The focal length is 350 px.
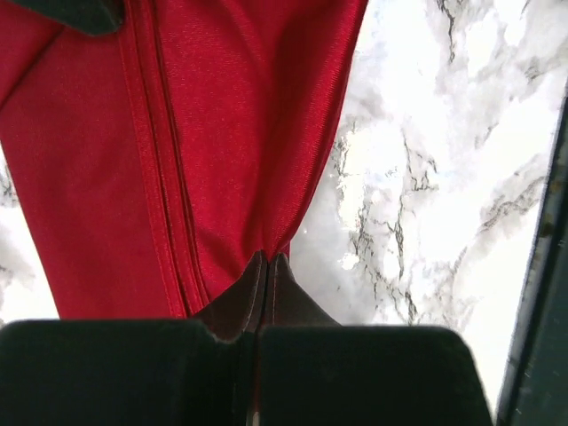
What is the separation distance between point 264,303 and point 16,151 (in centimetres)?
14.1

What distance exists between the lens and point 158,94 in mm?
152

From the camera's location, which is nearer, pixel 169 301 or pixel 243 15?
pixel 243 15

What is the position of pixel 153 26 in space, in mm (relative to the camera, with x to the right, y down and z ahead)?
(-55, -79, 143)

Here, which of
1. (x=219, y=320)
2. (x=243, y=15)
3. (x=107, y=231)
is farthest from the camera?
(x=107, y=231)

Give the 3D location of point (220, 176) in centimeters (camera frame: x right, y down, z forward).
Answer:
(-3.1, -1.9, 16.5)

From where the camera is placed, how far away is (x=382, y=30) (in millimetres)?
155

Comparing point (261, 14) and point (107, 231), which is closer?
point (261, 14)

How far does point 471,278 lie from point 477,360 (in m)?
0.061

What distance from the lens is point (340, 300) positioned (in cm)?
19.6

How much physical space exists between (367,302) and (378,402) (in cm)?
17.7

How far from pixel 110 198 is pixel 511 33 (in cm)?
20.3

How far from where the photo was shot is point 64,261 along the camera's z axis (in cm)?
17.0

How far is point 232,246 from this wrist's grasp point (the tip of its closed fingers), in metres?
0.032

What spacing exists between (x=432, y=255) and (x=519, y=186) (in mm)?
58

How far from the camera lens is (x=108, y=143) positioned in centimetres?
15.6

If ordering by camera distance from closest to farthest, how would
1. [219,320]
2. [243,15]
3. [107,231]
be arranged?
[219,320] → [243,15] → [107,231]

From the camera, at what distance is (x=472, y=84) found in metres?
0.165

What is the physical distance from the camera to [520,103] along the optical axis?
17.0 cm

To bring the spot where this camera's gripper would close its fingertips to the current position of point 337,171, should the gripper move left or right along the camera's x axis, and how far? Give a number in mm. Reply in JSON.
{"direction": "right", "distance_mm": 32}

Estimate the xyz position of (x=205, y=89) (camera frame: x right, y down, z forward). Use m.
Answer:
(-0.036, -0.057, 0.154)

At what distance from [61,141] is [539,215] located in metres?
0.245

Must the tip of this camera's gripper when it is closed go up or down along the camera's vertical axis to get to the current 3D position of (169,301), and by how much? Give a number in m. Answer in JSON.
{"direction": "down", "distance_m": 0.024}

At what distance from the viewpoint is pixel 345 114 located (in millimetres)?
165

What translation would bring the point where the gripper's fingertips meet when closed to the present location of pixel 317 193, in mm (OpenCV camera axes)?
(22, -30, 27)

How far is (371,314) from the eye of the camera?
0.659 feet

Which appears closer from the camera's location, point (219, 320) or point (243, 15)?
point (219, 320)
